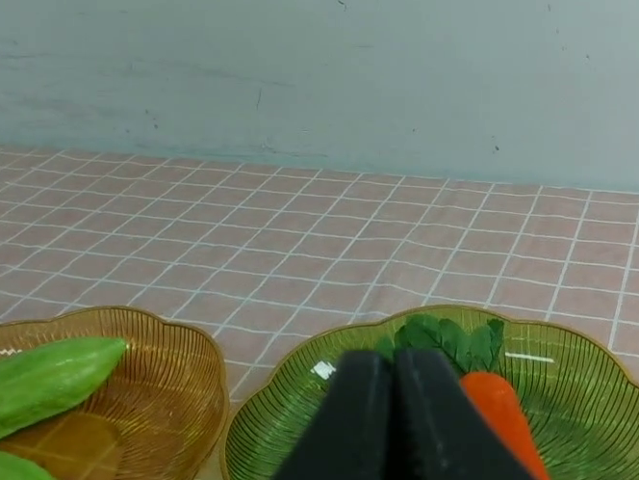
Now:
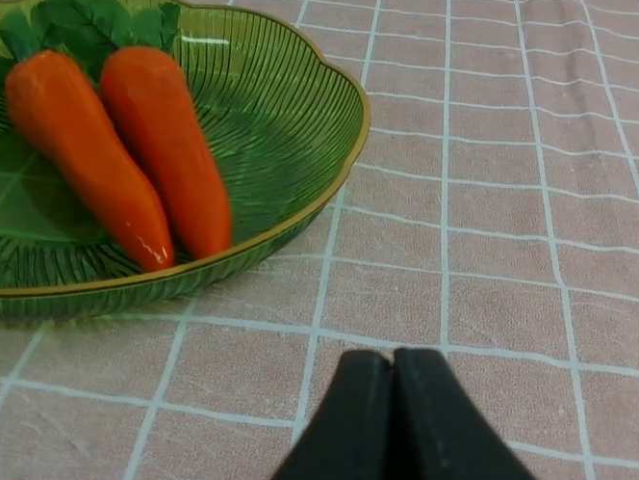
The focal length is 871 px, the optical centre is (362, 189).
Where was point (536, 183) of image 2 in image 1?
out of view
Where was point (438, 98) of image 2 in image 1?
out of view
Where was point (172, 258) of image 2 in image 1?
out of view
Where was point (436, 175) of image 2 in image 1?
out of view
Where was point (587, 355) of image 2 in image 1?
out of view
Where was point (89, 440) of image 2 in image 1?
out of view
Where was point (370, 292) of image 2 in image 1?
out of view
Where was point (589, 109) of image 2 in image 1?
out of view
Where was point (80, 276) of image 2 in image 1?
out of view
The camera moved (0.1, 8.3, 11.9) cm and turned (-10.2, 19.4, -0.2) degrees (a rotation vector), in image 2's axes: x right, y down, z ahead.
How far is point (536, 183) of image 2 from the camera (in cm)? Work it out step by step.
Same point in image 1: out of view, so can't triangulate
Depth ≈ 42.6 cm
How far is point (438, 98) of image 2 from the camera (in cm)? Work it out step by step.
Same point in image 1: out of view, so can't triangulate
Depth ≈ 49.1 cm
